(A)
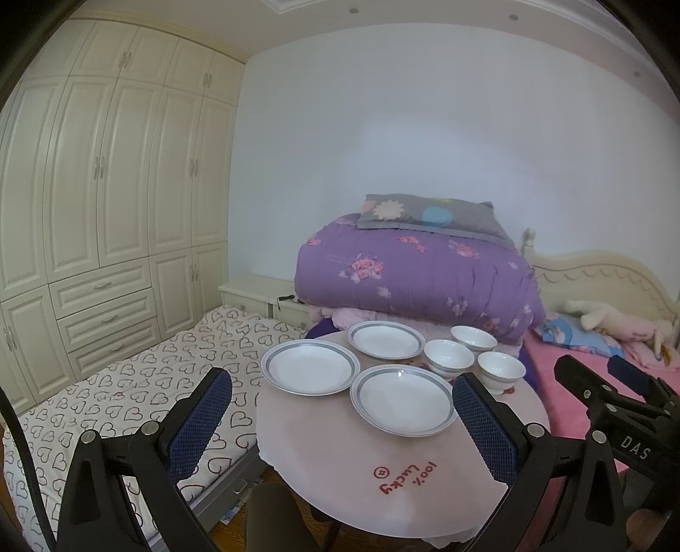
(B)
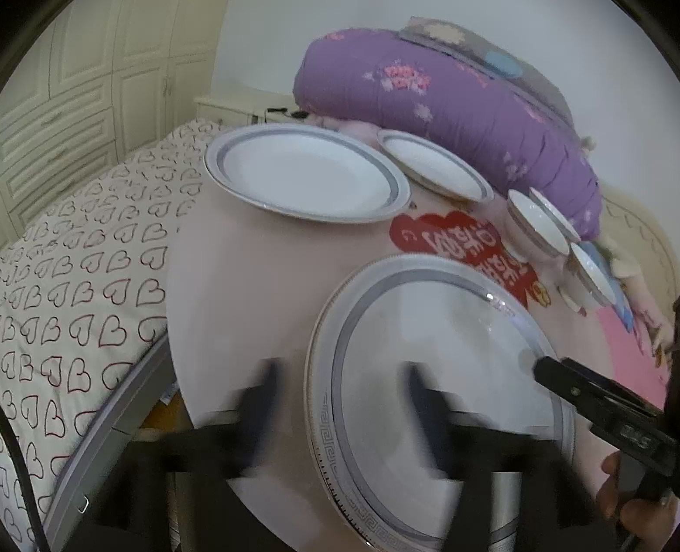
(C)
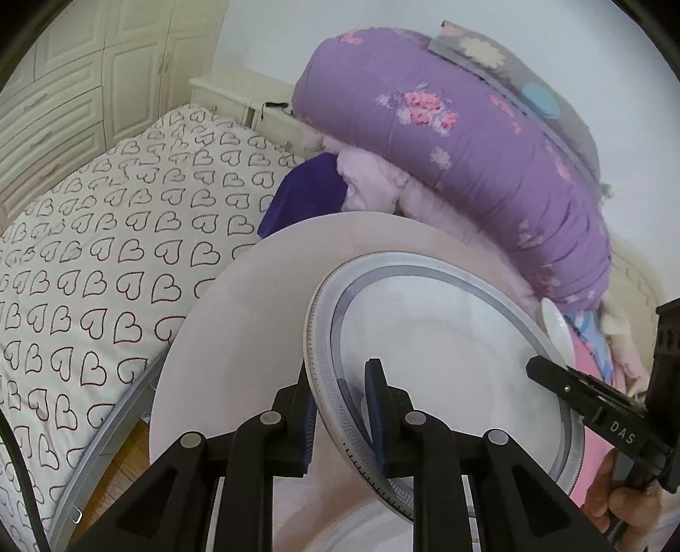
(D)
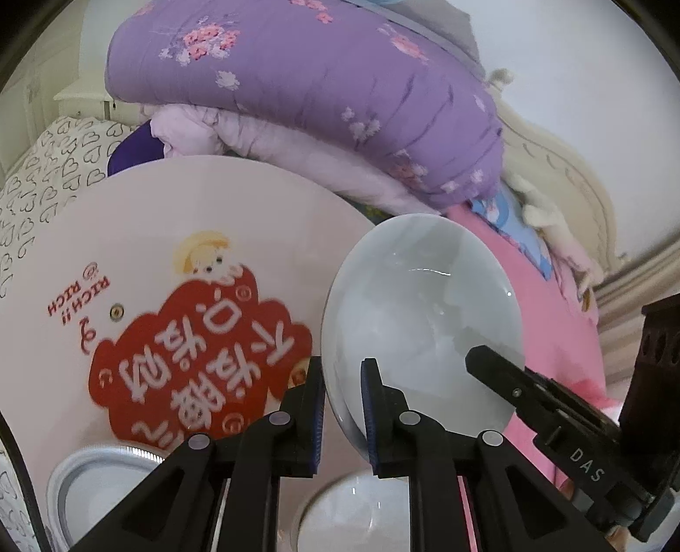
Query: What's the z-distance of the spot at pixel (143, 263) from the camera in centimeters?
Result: Around 27.1 centimeters
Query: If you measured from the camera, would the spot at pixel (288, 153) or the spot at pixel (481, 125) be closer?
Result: The spot at pixel (481, 125)
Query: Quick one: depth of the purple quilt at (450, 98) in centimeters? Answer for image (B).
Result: Around 44.6 centimeters
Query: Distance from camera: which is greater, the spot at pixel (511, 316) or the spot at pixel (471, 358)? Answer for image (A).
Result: The spot at pixel (511, 316)
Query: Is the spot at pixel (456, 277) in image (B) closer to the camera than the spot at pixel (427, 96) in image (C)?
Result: Yes
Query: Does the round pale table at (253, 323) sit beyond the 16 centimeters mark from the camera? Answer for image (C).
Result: Yes
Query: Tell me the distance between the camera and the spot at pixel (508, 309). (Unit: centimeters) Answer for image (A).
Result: Around 65.8 centimeters
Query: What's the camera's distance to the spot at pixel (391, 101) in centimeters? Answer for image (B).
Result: Around 47.3 centimeters
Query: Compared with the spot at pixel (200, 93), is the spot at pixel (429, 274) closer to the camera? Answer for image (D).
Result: Yes
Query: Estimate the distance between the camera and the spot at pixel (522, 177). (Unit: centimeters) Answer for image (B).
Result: Around 47.2 centimeters
